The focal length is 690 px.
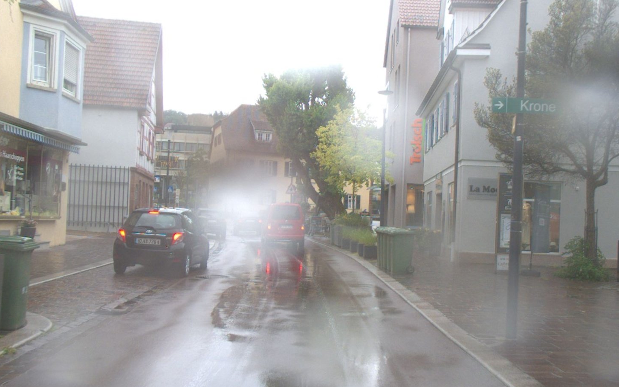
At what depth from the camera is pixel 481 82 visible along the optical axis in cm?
2136

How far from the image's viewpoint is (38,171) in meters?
22.7

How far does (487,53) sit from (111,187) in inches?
771

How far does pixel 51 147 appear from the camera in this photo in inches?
827

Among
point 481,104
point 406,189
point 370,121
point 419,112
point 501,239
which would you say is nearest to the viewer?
point 501,239

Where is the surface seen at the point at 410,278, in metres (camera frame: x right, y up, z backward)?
(2.57, -2.07, -17.42)

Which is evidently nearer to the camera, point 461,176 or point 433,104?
point 461,176

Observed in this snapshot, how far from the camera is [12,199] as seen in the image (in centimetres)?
1864

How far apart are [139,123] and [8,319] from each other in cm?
2644

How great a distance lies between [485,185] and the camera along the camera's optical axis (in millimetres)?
21294

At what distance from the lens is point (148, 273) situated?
15.5m

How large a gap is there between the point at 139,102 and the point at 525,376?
29746 mm

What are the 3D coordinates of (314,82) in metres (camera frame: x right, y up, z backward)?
(0.32, 6.13, -40.05)

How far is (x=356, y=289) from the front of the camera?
1386 centimetres

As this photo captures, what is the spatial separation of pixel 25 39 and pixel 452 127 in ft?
45.1

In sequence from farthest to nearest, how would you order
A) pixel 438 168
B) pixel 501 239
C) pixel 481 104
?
pixel 438 168
pixel 481 104
pixel 501 239

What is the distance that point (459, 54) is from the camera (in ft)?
69.6

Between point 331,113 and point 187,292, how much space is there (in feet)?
83.6

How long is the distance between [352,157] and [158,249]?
50.5 feet

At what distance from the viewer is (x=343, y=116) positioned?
30.5 meters

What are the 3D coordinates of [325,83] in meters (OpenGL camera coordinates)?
(1.05, 6.72, -44.34)

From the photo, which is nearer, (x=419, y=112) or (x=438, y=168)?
(x=438, y=168)

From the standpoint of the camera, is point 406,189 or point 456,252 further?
point 406,189
